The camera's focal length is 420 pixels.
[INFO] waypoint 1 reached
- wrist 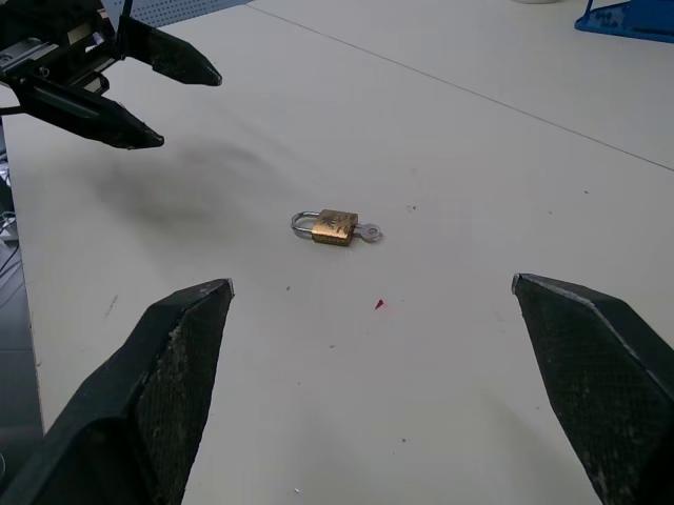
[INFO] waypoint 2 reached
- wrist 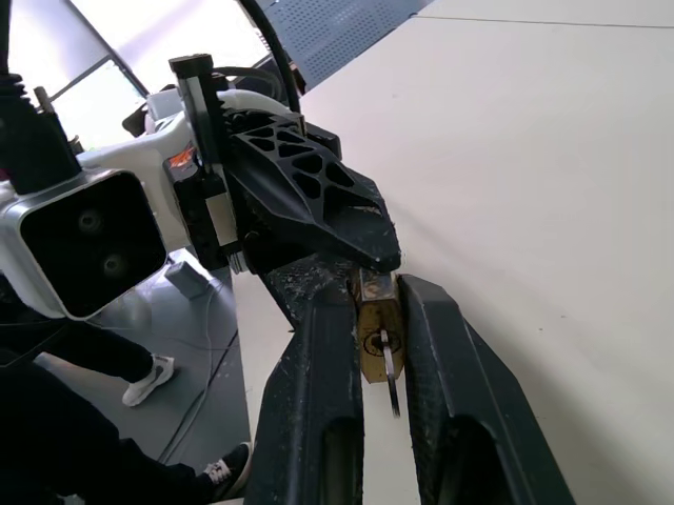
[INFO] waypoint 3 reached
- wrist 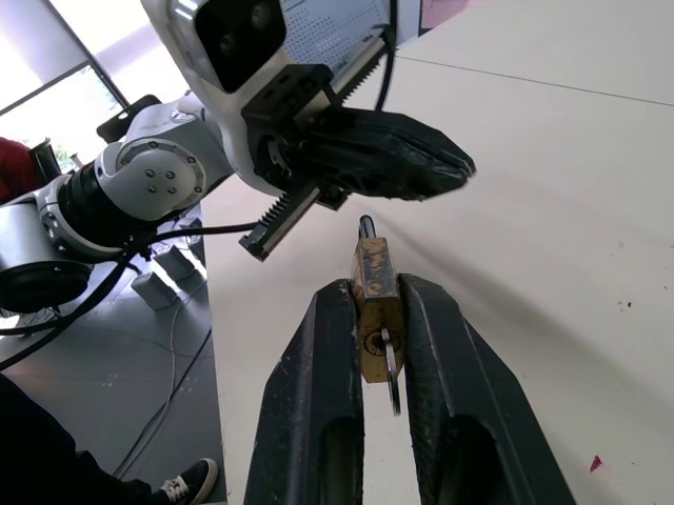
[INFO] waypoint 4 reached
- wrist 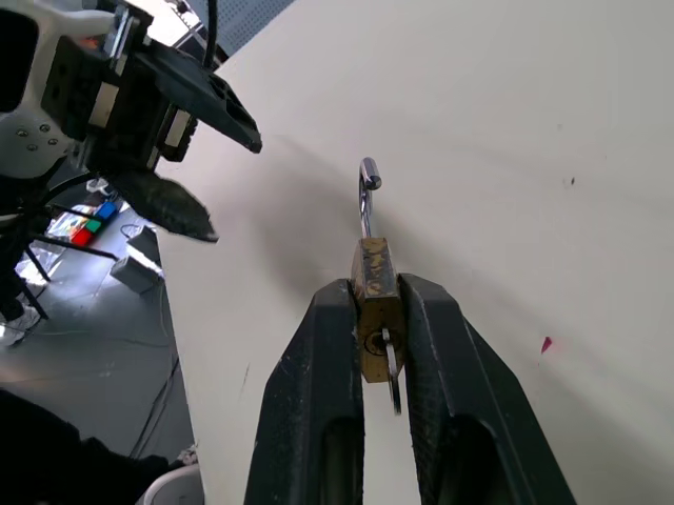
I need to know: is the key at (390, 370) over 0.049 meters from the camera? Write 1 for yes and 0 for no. 1
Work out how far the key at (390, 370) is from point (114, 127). Around 0.159 meters
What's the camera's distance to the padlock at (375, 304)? Around 0.086 meters
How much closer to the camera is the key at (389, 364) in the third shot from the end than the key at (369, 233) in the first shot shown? 0.167 meters
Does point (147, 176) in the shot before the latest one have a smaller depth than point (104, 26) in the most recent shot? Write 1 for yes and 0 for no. 0
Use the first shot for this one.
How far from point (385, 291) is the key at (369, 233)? Around 0.045 meters
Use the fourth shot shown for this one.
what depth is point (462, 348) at Around 0.069 meters
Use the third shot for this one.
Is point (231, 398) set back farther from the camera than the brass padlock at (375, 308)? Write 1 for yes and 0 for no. 1
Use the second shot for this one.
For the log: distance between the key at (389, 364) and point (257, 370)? Around 0.210 meters
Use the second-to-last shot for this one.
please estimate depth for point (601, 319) Around 0.201 meters
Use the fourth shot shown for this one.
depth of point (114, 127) Around 0.177 meters
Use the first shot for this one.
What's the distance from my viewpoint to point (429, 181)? Around 0.284 meters
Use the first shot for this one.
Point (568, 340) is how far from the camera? Around 0.079 meters
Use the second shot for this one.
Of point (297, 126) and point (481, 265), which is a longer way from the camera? Point (481, 265)
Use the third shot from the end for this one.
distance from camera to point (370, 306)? Around 0.086 meters
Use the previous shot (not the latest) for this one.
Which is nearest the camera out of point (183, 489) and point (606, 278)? Point (606, 278)
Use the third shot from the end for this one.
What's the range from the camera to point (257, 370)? Around 0.276 meters
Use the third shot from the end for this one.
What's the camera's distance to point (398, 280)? Around 0.095 meters
